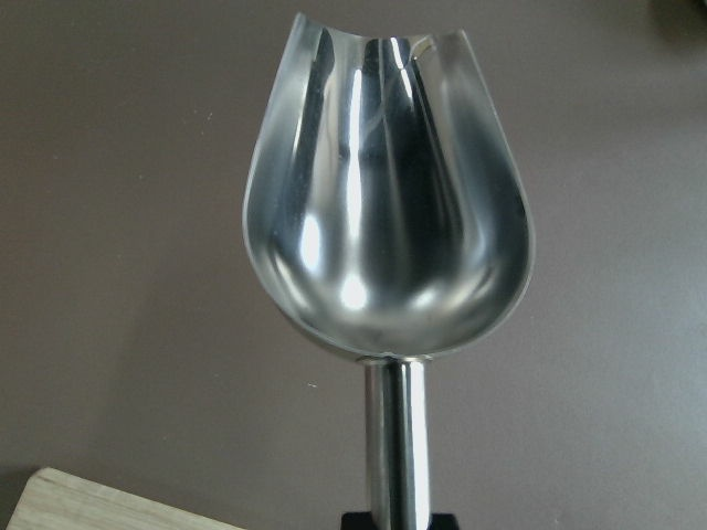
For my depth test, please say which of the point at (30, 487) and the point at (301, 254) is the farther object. the point at (30, 487)
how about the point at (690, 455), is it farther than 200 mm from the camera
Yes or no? yes
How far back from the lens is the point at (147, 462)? about 298 mm
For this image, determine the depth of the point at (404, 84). about 199 mm
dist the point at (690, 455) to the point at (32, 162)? about 481 mm
